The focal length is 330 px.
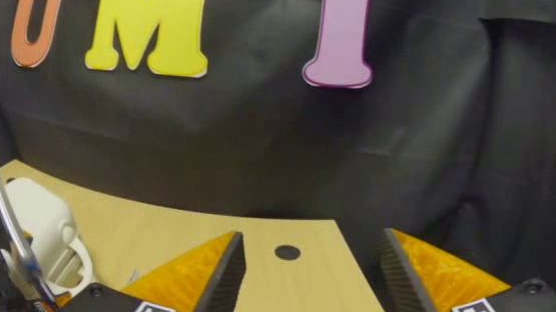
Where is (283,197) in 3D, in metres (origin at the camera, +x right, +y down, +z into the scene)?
(0.012, 0.113, 0.789)

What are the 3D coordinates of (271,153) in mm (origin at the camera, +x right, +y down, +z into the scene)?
(-13, -7, 748)

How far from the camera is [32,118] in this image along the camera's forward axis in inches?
25.49

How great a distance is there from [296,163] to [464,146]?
447 mm

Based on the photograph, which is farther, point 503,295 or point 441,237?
point 441,237

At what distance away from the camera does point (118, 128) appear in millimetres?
721

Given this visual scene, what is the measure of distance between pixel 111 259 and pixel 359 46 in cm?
72.7

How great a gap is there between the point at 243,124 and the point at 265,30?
23.7cm

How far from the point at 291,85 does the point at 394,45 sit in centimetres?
26.0

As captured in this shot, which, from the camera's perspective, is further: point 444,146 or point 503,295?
point 444,146

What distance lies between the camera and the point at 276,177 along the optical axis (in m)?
0.77

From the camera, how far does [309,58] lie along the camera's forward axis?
671mm

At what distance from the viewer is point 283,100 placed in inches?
27.77

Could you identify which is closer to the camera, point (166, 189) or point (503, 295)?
point (503, 295)

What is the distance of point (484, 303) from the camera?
67 mm

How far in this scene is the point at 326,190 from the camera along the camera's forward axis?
786mm

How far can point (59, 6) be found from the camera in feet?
1.99

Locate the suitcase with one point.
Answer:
(36, 222)
